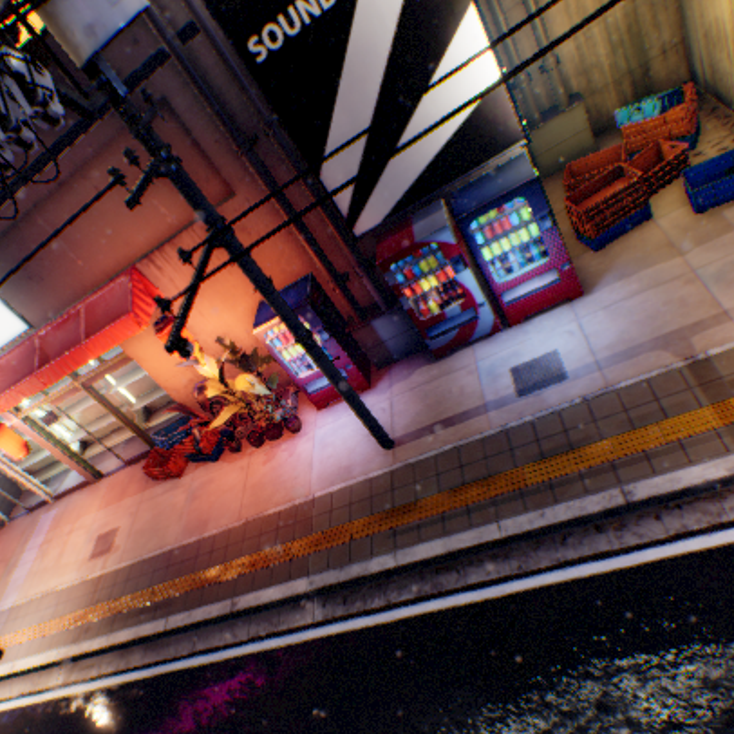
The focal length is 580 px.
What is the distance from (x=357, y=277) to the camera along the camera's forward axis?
32.7 ft

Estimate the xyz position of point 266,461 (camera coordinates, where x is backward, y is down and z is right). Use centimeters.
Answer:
(-1037, 177, -188)

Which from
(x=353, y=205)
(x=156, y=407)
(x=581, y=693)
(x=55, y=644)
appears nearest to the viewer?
(x=581, y=693)

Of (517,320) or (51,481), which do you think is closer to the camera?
(517,320)

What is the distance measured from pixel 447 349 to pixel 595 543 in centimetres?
412

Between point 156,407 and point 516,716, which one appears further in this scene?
point 156,407

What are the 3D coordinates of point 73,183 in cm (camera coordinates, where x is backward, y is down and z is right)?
(-910, -290, -472)

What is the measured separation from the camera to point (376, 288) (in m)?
9.69

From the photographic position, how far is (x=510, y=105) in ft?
27.2

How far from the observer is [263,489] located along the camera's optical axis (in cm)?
985

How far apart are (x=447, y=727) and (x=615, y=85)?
11.2 metres

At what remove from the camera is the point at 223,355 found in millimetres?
10895

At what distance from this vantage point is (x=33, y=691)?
9345 millimetres

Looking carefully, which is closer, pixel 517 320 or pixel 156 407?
pixel 517 320

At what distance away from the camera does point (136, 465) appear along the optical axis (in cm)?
1291

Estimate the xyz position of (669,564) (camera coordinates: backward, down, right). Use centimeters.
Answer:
(-603, 202, 299)

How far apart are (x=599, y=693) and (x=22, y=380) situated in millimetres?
10206

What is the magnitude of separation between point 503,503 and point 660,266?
4.21m

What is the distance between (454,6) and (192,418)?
26.2 feet

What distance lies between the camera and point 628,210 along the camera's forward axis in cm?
962

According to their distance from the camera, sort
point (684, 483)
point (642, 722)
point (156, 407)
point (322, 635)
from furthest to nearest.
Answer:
point (156, 407)
point (322, 635)
point (684, 483)
point (642, 722)

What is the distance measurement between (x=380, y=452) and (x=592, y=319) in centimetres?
356

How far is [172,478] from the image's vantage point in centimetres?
1160
